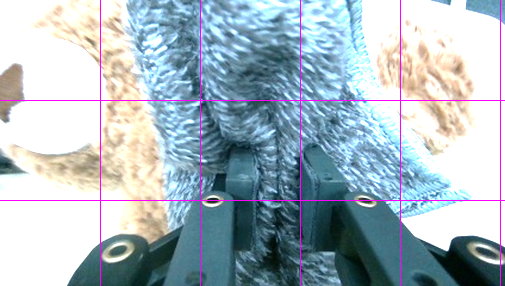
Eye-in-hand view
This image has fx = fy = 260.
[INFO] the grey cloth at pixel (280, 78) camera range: 3.1 in
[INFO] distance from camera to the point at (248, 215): 2.9 in
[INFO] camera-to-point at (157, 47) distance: 3.0 in
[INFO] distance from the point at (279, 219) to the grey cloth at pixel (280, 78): 1.9 in
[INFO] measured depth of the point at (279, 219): 3.5 in
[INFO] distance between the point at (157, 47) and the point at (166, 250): 2.2 in
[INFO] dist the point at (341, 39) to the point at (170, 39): 2.0 in
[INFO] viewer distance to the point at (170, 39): 3.0 in
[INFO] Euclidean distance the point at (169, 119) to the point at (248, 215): 1.5 in
